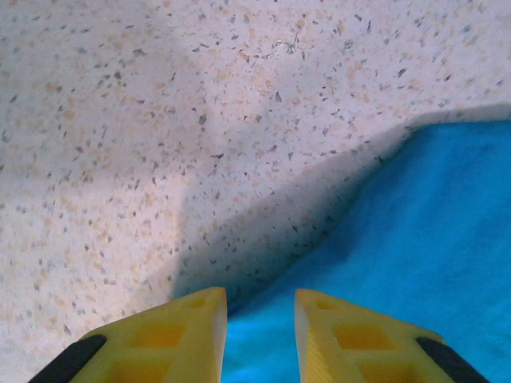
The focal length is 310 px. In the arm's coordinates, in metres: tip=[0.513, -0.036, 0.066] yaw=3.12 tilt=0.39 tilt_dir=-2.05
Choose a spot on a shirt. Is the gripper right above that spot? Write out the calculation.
Shirt: pixel (431, 231)
Where the gripper would land: (240, 252)
Error right in the picture ≈ 0.093 m
Error up in the picture ≈ 0.008 m
Picture right, in the arm's axes = (cos(yaw), sin(yaw)) = (cos(3.12), sin(3.12)) = (-1.000, 0.022)
Picture up, in the arm's axes = (-sin(yaw), cos(yaw)) = (-0.022, -1.000)
Move = error right * picture right + error up * picture up = 0.093 * (-1.000, 0.022) + 0.008 * (-0.022, -1.000) = (-0.093, -0.006) m
Target = tip + move = (0.513, -0.036) + (-0.093, -0.006) = (0.420, -0.042) m
Distance to move = sqrt((-0.093)^2 + (-0.006)^2) = 0.093 m
Lined up (within 0.02 m)? 0.093 >= 0.02, so no
